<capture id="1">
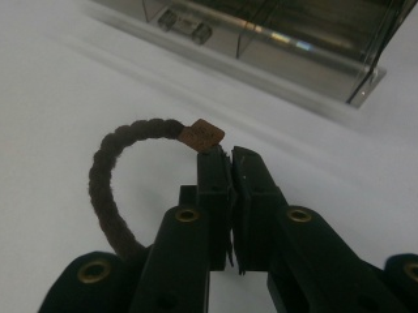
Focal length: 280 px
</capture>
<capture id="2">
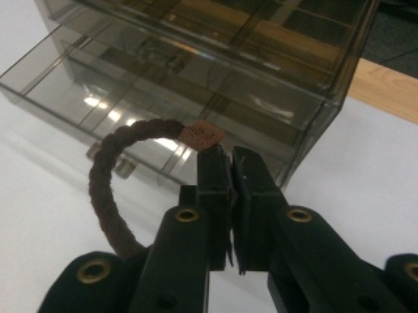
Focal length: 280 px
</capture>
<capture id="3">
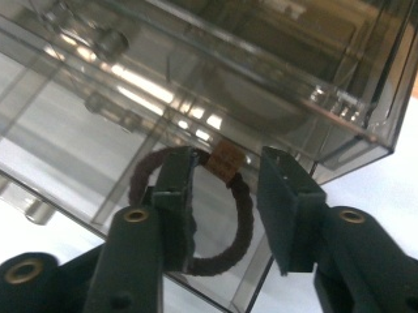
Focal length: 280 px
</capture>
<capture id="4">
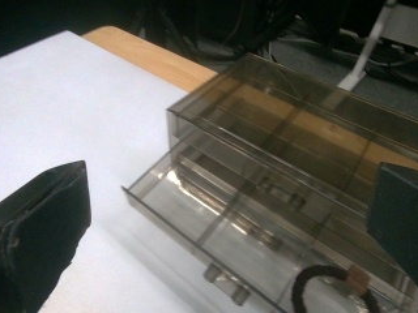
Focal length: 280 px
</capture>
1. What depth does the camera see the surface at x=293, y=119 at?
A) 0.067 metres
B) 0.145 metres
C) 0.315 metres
C
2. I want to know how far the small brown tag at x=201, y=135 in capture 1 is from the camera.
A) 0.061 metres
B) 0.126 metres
B
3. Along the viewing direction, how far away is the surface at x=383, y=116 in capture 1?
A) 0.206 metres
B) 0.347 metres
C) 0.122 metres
A
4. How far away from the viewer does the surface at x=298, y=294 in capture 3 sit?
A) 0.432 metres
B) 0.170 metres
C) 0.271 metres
B
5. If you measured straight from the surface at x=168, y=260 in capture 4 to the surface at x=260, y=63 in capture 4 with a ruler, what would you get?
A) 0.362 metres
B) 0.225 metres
B
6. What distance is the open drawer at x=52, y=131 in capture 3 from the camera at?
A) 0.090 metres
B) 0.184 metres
B
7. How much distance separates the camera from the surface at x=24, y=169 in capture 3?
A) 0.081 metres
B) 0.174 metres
B
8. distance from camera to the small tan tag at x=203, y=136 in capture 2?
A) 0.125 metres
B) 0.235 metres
A
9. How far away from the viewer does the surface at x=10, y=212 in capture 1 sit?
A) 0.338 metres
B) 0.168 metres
B
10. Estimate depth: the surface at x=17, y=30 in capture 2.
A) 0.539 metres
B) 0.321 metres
B
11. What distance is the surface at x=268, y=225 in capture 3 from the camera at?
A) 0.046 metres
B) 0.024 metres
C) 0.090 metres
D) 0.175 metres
C
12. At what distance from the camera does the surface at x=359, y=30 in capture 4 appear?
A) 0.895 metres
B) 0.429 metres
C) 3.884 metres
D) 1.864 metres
D
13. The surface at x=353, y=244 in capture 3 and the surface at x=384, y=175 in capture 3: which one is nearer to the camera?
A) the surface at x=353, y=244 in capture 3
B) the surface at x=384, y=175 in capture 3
A
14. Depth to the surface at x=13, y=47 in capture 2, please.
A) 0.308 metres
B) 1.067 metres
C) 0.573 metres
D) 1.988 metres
A
